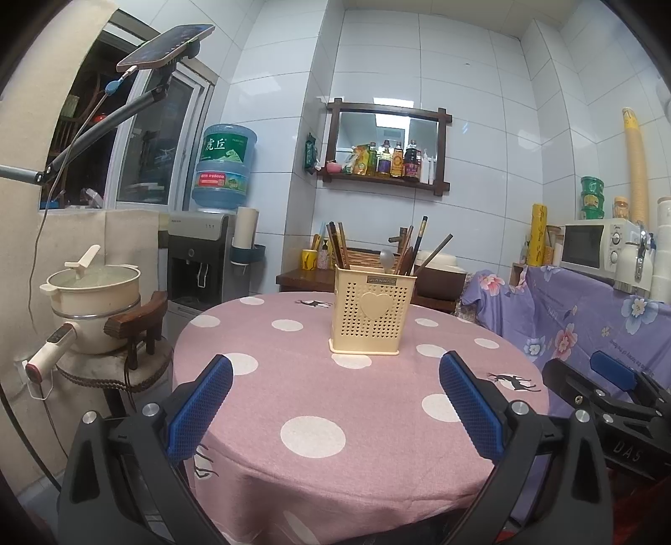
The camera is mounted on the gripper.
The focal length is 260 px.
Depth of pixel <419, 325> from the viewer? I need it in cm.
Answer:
About 65.9 centimeters.
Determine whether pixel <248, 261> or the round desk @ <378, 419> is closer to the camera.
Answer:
Closer: the round desk @ <378, 419>
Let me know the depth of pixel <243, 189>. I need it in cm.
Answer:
Its depth is about 104.4 centimeters.
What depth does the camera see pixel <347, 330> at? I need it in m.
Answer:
It's 0.454 meters away.
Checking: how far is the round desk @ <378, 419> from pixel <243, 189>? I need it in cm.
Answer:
Around 106.6 centimeters.
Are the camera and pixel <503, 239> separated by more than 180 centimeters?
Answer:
No.
